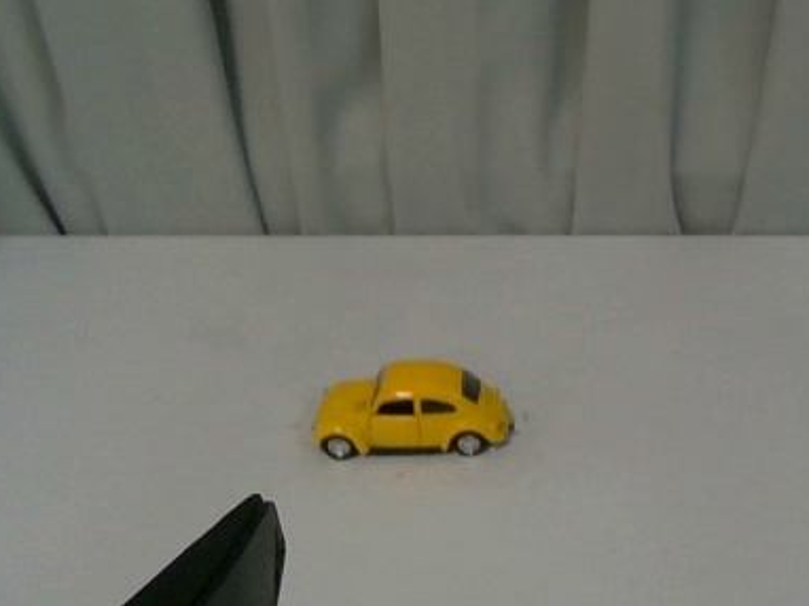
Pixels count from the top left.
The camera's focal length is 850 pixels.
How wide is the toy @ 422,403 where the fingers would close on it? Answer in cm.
4.9

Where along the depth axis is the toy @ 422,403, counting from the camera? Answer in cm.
45.8

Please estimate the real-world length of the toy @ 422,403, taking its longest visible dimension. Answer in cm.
10.3

